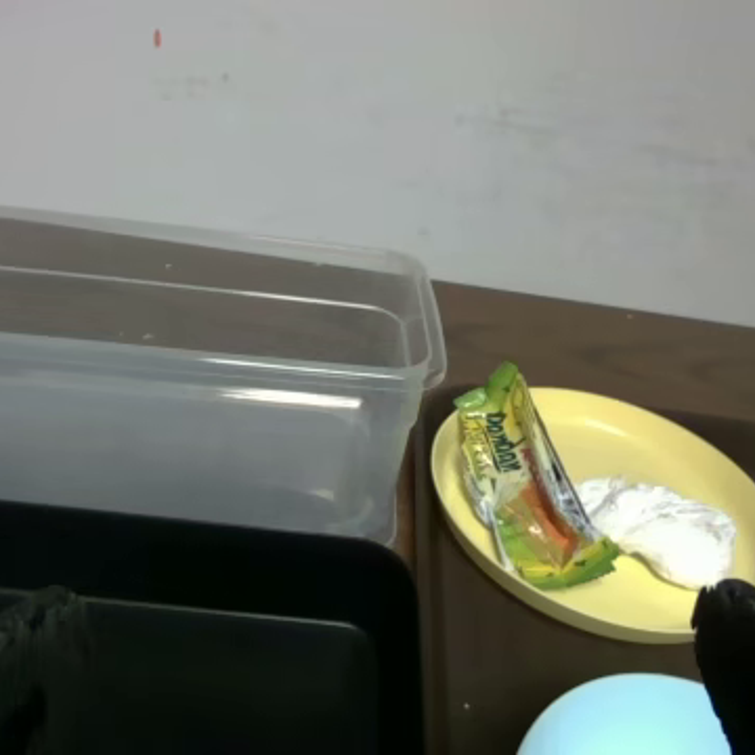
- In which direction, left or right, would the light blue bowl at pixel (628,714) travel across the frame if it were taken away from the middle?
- Right.
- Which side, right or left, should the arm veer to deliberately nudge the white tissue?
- Right.
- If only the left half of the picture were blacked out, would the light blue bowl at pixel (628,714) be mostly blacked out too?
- No.
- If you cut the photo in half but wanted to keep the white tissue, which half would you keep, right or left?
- Right.
